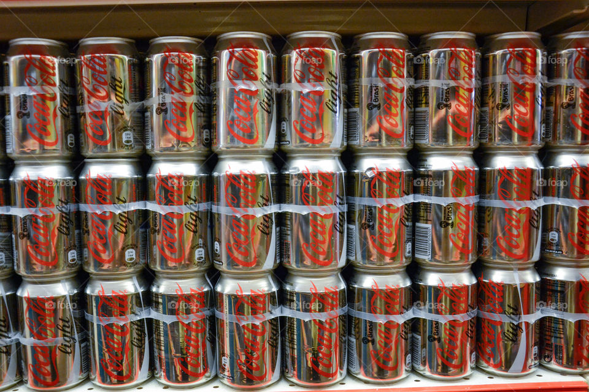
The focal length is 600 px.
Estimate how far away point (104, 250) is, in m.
0.572
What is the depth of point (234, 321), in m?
0.577
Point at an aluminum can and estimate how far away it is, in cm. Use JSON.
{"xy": [244, 94], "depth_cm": 56.3}
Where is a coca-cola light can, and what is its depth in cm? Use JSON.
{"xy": [177, 97], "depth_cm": 56.9}
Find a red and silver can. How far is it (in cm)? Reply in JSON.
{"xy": [313, 92], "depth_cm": 56.8}
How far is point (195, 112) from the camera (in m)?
0.576
